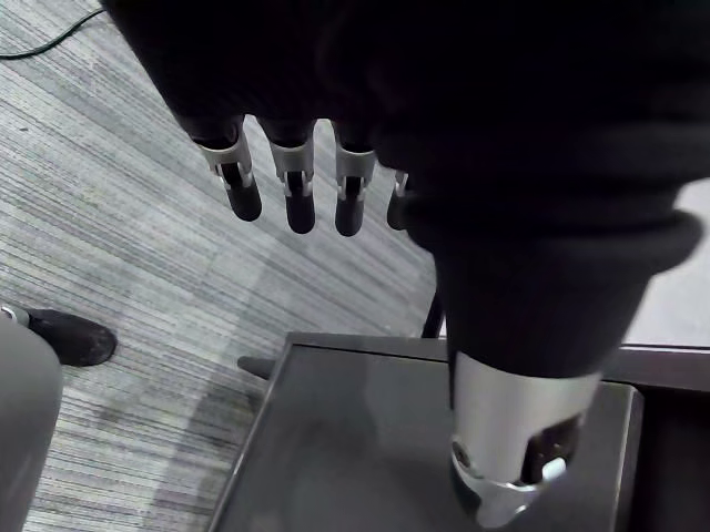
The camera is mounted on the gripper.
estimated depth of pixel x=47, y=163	47.1 centimetres
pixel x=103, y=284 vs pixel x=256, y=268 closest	Pixel x=103, y=284
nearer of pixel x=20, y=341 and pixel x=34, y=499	Pixel x=20, y=341
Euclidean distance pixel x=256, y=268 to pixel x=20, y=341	50.7 centimetres
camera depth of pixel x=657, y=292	53.7 centimetres
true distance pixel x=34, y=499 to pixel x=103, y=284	30.0 centimetres
